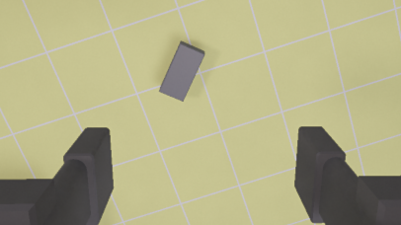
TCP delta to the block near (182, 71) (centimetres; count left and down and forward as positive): [1.3, -0.2, 11.5]
